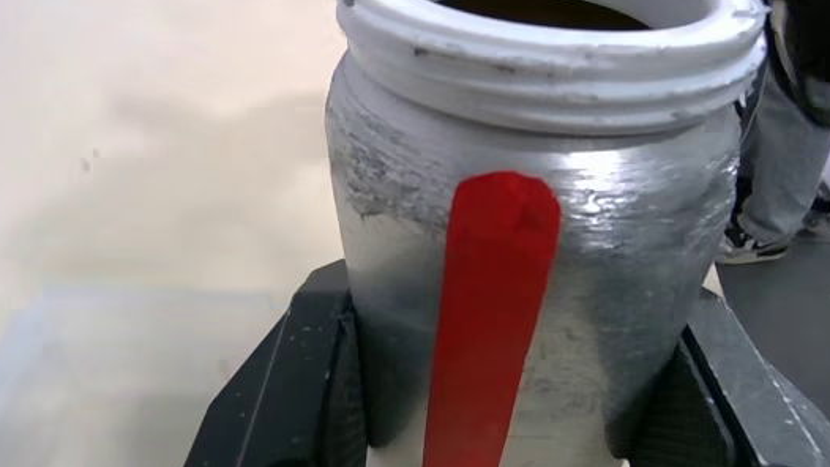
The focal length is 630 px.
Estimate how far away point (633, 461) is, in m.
0.085
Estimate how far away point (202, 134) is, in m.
0.377
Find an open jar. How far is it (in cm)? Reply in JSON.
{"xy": [535, 250], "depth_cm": 5.7}
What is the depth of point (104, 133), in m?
0.371
